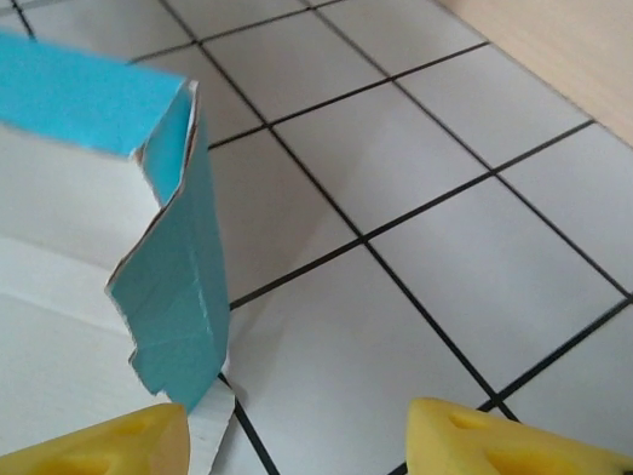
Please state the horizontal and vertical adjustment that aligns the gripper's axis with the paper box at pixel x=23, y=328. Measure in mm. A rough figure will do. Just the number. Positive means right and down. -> [-122, 56]
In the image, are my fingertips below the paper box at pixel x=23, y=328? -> yes
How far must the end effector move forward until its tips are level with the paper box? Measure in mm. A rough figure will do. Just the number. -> 109
